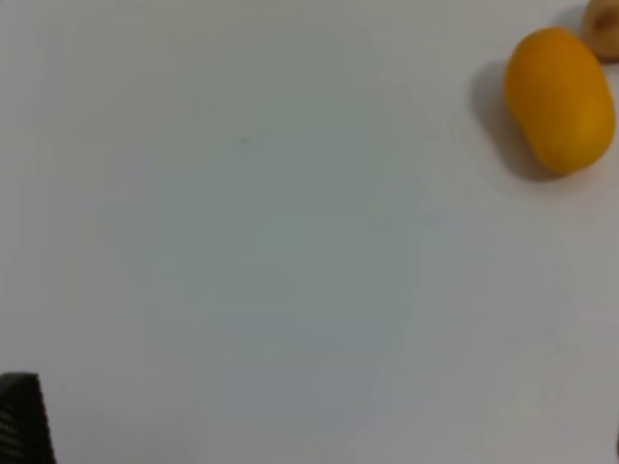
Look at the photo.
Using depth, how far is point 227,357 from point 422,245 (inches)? around 5.3 inches
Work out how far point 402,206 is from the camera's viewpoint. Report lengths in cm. around 43.4 centimetres
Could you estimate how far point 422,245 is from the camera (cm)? around 41.5 centimetres
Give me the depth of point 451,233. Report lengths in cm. around 42.1 centimetres
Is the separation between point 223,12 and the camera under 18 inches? no
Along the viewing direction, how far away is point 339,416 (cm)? around 34.7 centimetres
